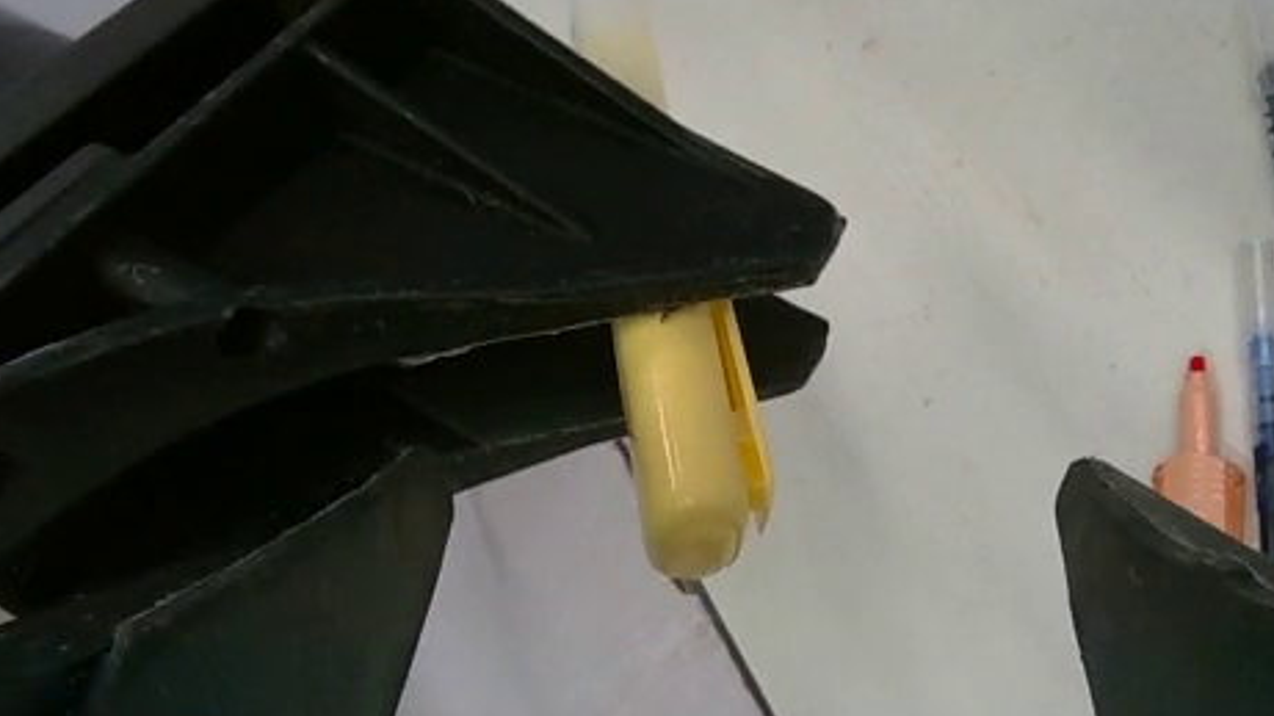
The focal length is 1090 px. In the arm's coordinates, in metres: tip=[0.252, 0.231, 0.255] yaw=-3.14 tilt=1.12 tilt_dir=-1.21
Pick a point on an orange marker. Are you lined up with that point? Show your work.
Orange marker: at (1192, 476)
Going straight down, the gripper lands at: (751, 481)
Offset right in the image ≈ -0.005 m (as if seen from straight overhead; perspective puts the point's pixel right of the landing spot)
Offset up in the image ≈ 0.004 m
Image right, in the arm's axes = (cos(yaw), sin(yaw)) = (cos(-3.14), sin(-3.14)) = (-1.000, -0.002)
Image up, in the arm's axes = (-sin(yaw), cos(yaw)) = (0.002, -1.000)
Move = offset right * image right + offset up * image up = -0.005 * (-1.000, -0.002) + 0.004 * (0.002, -1.000) = (0.005, -0.004) m
New position = tip + move = (0.252, 0.231) + (0.005, -0.004) = (0.257, 0.227) m
Distance to move = sqrt(0.005^2 + (-0.004)^2) = 0.006 m
Lined up (within 0.02 m)? 0.006 < 0.02, so yes
